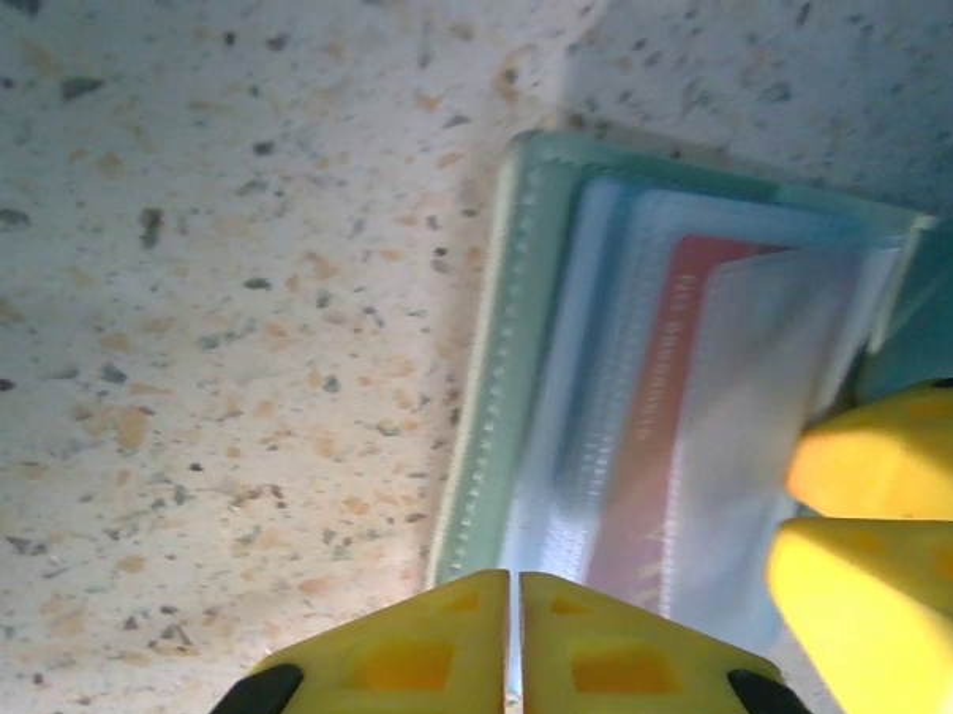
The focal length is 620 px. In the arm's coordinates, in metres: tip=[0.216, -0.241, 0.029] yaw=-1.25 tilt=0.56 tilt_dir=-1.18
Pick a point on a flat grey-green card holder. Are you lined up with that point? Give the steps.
Flat grey-green card holder: pixel (511, 316)
Spot straight below the gripper: (469, 550)
Gap right in the picture: about 0.008 m
Gap up in the picture: about 0.040 m
Picture right, in the arm's axes = (cos(yaw), sin(yaw)) = (cos(-1.25), sin(-1.25)) = (0.315, -0.949)
Picture up, in the arm's axes = (-sin(yaw), cos(yaw)) = (0.949, 0.315)
Move = gap right * picture right + gap up * picture up = 0.008 * (0.315, -0.949) + 0.040 * (0.949, 0.315) = (0.040, 0.005) m
Goal = tip + move = (0.216, -0.241) + (0.040, 0.005) = (0.256, -0.236) m
Length of the move = sqrt(0.040^2 + 0.005^2) = 0.040 m
Lined up (within 0.02 m)? 0.040 >= 0.02, so no
